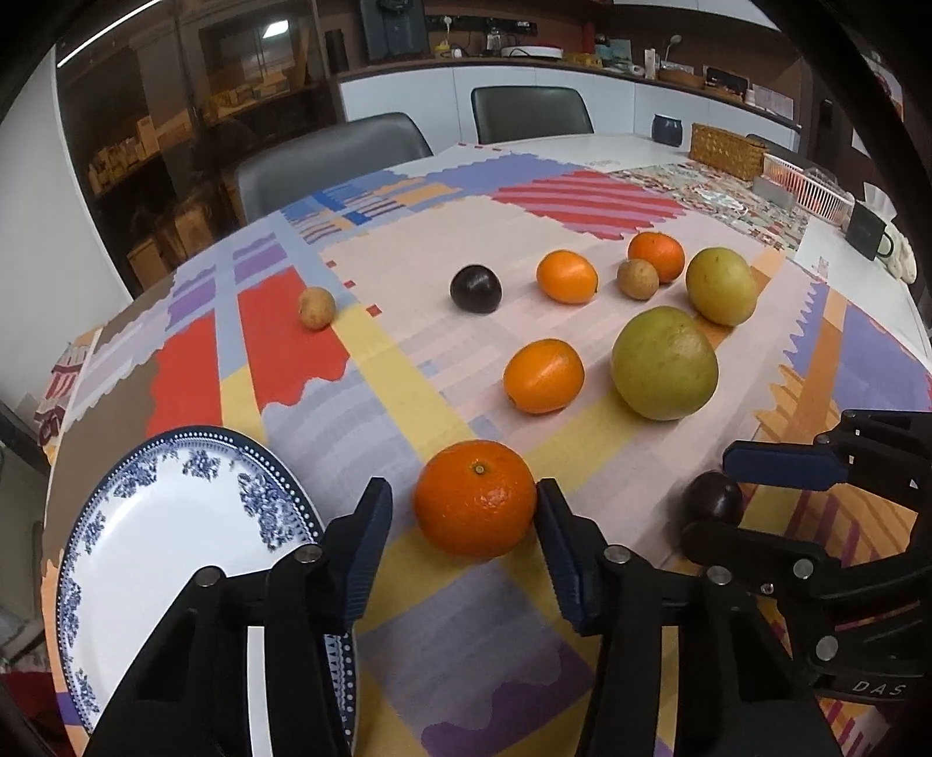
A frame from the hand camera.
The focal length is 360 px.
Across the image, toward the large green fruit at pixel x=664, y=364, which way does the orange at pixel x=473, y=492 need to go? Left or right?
right
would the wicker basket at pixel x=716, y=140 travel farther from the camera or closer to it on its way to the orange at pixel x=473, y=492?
closer
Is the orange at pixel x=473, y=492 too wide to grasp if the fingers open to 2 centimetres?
Yes.
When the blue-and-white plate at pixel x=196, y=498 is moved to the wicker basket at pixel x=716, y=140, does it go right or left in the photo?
right
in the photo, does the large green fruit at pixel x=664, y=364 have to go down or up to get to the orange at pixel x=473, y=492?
down
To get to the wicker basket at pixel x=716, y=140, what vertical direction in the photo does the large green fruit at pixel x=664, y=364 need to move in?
up
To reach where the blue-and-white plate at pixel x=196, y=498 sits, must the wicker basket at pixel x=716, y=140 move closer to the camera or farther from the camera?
closer
